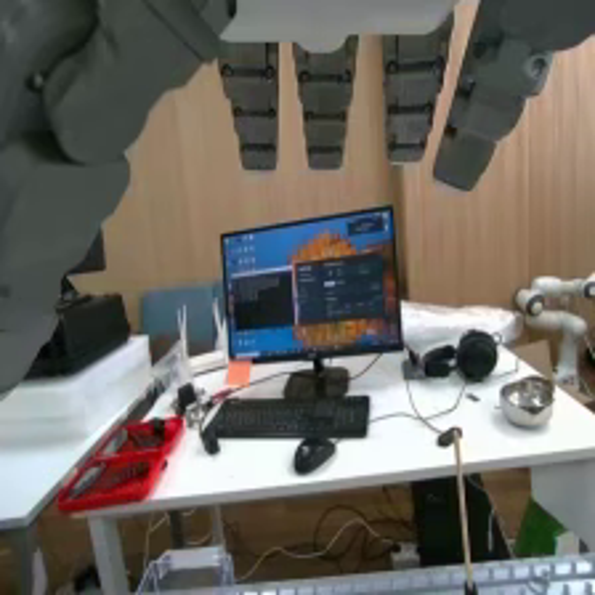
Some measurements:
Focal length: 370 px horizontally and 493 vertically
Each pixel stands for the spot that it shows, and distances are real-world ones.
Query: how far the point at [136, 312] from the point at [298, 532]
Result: 1956 mm
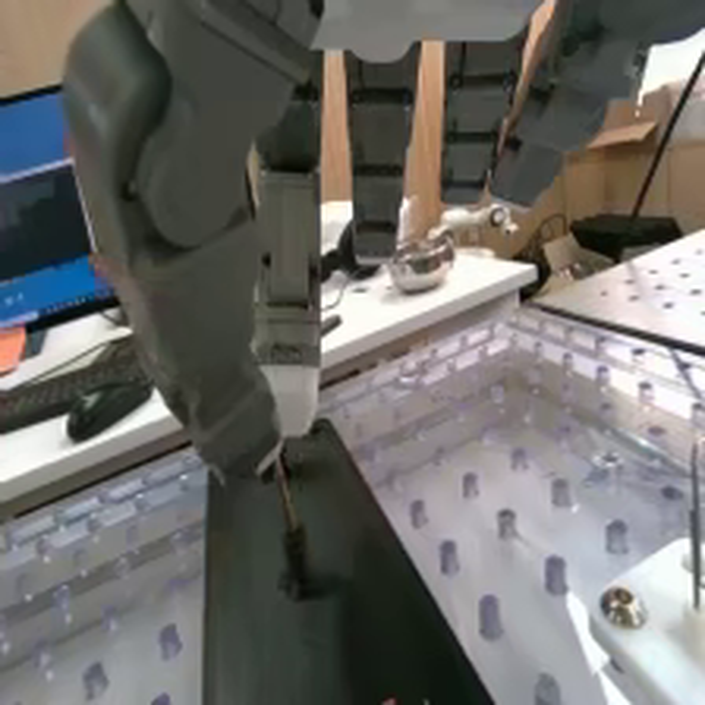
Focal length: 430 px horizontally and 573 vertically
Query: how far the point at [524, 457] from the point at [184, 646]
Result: 146 mm
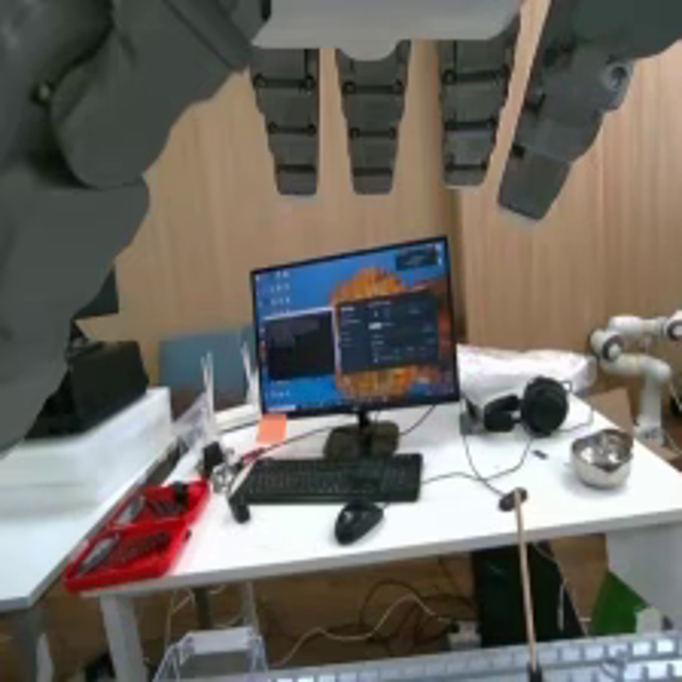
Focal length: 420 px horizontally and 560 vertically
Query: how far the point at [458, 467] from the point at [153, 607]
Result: 1609 mm
